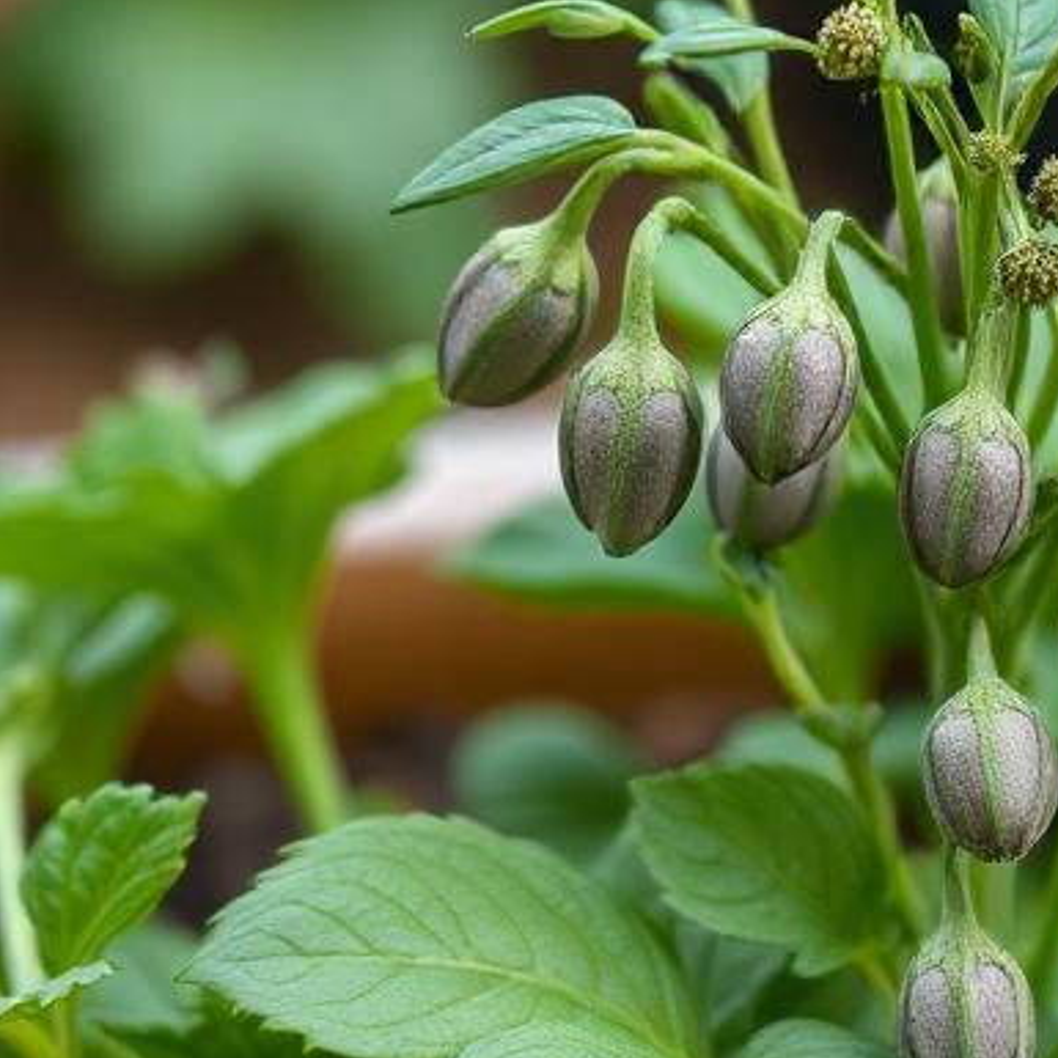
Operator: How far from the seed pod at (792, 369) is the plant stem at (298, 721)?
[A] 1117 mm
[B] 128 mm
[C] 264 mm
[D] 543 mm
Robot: B
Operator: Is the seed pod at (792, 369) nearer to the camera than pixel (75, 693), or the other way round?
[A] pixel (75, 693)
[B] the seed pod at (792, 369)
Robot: B
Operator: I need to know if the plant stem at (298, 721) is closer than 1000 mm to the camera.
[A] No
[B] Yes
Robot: B
